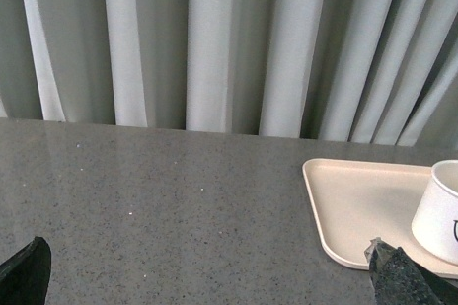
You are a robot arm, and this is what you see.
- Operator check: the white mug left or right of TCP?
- right
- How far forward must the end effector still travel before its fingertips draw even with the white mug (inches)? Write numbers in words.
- ten inches
